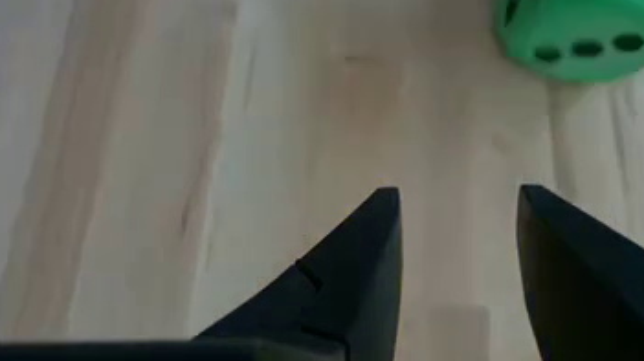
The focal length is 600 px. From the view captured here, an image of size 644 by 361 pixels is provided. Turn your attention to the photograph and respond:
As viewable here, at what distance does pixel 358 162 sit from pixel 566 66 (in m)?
0.132

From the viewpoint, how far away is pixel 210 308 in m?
0.264

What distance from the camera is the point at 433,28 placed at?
0.331m

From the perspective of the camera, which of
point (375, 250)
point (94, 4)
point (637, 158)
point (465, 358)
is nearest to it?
point (375, 250)

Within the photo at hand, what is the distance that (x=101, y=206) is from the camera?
27.0cm

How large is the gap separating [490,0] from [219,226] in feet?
0.677

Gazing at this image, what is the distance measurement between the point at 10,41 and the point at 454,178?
21.6 centimetres

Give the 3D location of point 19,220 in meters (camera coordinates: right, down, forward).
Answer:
(-0.120, 0.015, 0.263)

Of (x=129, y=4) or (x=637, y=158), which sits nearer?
(x=129, y=4)

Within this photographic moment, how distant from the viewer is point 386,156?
0.300m

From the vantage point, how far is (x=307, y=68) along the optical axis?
1.013 feet

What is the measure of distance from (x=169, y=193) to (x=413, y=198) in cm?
11.3

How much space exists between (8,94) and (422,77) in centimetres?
19.4

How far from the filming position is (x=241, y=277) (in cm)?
27.0

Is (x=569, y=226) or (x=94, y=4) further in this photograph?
(x=94, y=4)

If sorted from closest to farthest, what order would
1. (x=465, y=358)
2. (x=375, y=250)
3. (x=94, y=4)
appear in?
(x=375, y=250) → (x=465, y=358) → (x=94, y=4)

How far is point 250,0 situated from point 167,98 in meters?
0.070

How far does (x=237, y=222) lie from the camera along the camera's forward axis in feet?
0.910

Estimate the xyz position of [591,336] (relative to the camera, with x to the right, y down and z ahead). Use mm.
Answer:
(36, 21, 77)

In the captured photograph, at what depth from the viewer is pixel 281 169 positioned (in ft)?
0.947

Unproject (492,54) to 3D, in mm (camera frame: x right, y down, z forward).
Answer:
(99, -73, 333)

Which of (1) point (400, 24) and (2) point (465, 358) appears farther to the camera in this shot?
(1) point (400, 24)

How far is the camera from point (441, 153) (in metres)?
0.306
